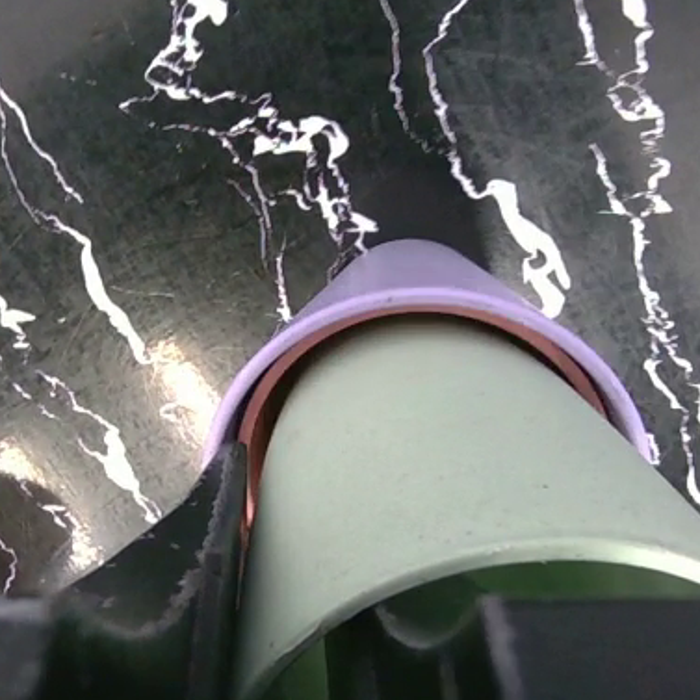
> What's the fingertip-to-target distance if the target is the pink cup at pixel (x=489, y=305)? Round it. Spell it out.
Five centimetres.
